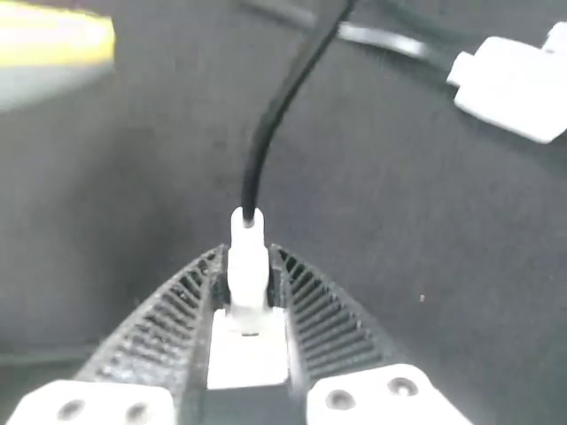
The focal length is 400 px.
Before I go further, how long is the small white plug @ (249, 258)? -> Around 3 cm, longest side.
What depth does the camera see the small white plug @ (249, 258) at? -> Depth: 12 cm.
